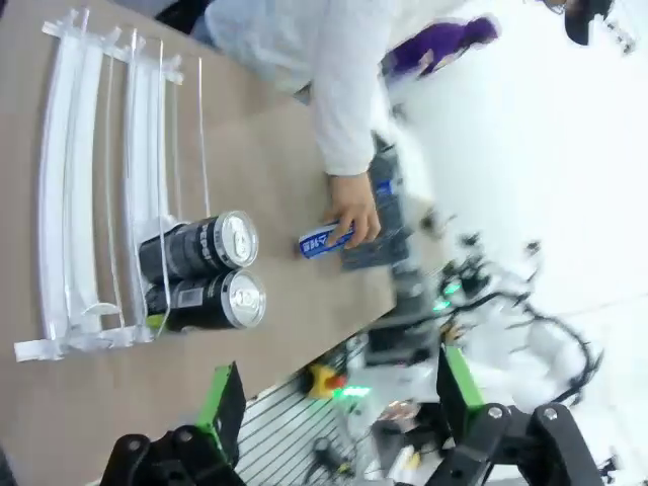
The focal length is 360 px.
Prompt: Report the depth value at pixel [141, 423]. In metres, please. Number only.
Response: 0.348

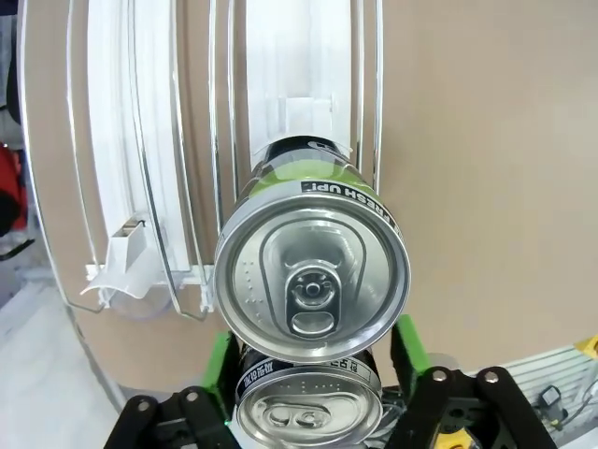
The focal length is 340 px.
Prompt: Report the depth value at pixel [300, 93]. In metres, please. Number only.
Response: 0.199

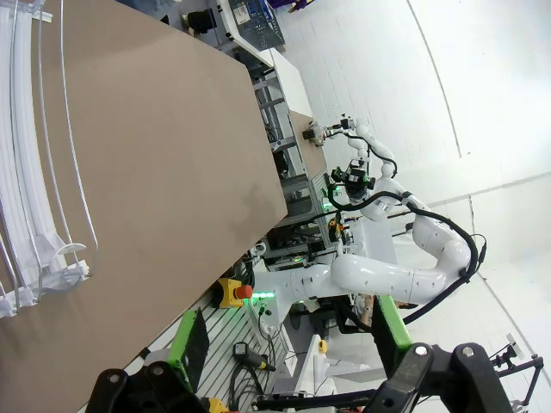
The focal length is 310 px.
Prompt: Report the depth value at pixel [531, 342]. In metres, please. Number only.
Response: 1.881

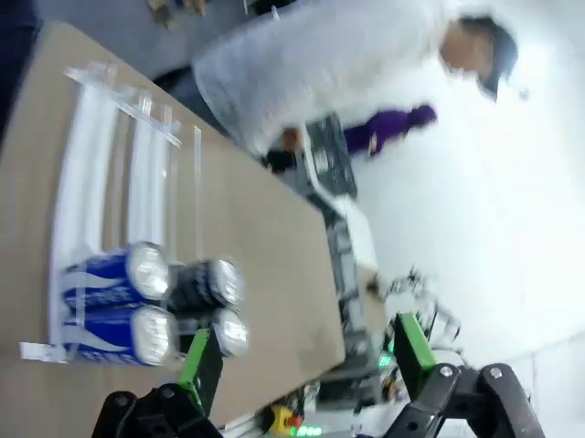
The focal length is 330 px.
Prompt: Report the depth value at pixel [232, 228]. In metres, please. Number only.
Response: 0.681

